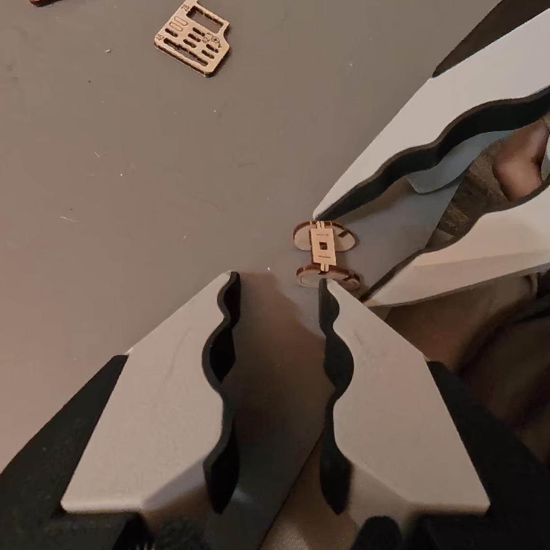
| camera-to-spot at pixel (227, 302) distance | 11.7 cm |
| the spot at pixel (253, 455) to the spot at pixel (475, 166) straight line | 18.9 cm |
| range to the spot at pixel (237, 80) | 19.6 cm |
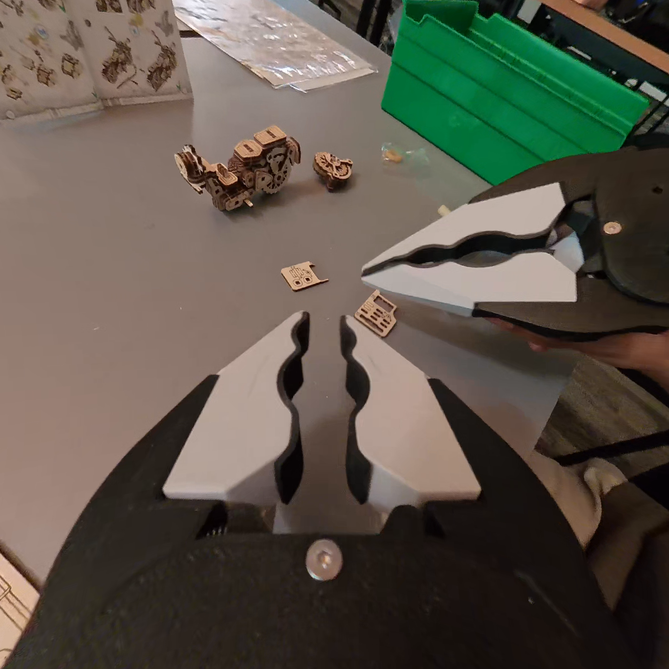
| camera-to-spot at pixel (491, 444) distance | 7.4 cm |
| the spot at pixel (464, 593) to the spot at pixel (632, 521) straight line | 28.7 cm |
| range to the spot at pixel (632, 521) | 22.6 cm |
